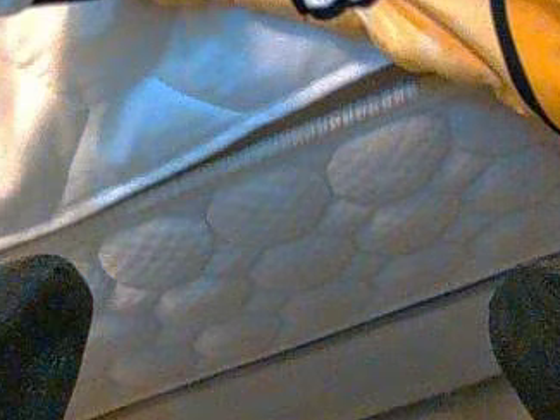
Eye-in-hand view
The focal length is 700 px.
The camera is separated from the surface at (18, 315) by 8 centimeters.
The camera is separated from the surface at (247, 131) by 34 centimeters.
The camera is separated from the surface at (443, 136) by 36 centimeters.
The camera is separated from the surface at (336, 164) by 36 centimeters.
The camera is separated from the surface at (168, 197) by 36 centimeters.
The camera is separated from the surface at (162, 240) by 38 centimeters.
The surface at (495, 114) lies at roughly 36 centimeters from the camera.
